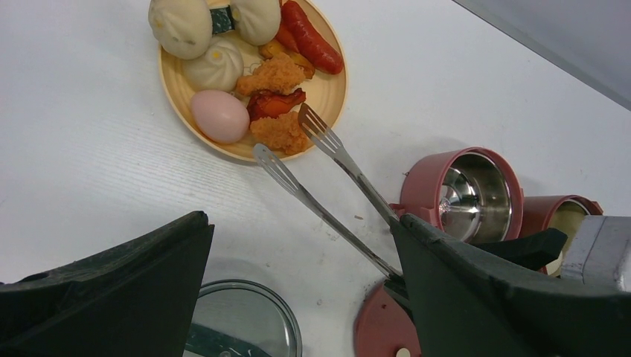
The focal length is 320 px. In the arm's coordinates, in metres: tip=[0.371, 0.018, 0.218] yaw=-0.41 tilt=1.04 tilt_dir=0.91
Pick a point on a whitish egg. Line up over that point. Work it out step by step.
Whitish egg: pixel (219, 113)
Where the gripper would land: (232, 216)
Error right in the picture ≈ -0.023 m
Error up in the picture ≈ 0.096 m
Picture right, in the arm's axes = (cos(yaw), sin(yaw)) = (cos(-0.41), sin(-0.41)) = (0.917, -0.399)
Picture up, in the arm's axes = (-sin(yaw), cos(yaw)) = (0.399, 0.917)
Move = error right × picture right + error up × picture up = -0.023 × (0.917, -0.399) + 0.096 × (0.399, 0.917) = (0.017, 0.097) m
Goal = tip + move = (0.371, 0.018) + (0.017, 0.097) = (0.388, 0.115) m
Length of the move = √(0.017² + 0.097²) = 0.098 m
Lined up to begin with (within 0.02 m)? 0.098 ≥ 0.02, so no
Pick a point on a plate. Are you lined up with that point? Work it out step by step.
Plate: pixel (325, 88)
Where the gripper would land: (232, 216)
Error right in the picture ≈ 0.100 m
Error up in the picture ≈ 0.151 m
Picture right, in the arm's axes = (cos(yaw), sin(yaw)) = (cos(-0.41), sin(-0.41)) = (0.917, -0.399)
Picture up, in the arm's axes = (-sin(yaw), cos(yaw)) = (0.399, 0.917)
Move = error right × picture right + error up × picture up = 0.100 × (0.917, -0.399) + 0.151 × (0.399, 0.917) = (0.152, 0.099) m
Goal = tip + move = (0.371, 0.018) + (0.152, 0.099) = (0.523, 0.117) m
Length of the move = √(0.152² + 0.099²) = 0.181 m
Lined up (within 0.02 m)? 0.181 ≥ 0.02, so no
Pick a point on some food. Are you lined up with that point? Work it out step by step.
Food: pixel (180, 21)
Where the gripper would land: (232, 216)
Error right in the picture ≈ -0.061 m
Error up in the picture ≈ 0.158 m
Picture right, in the arm's axes = (cos(yaw), sin(yaw)) = (cos(-0.41), sin(-0.41)) = (0.917, -0.399)
Picture up, in the arm's axes = (-sin(yaw), cos(yaw)) = (0.399, 0.917)
Move = error right × picture right + error up × picture up = -0.061 × (0.917, -0.399) + 0.158 × (0.399, 0.917) = (0.007, 0.169) m
Goal = tip + move = (0.371, 0.018) + (0.007, 0.169) = (0.378, 0.187) m
Length of the move = √(0.007² + 0.169²) = 0.169 m
Lined up (within 0.02 m)? 0.169 ≥ 0.02, so no
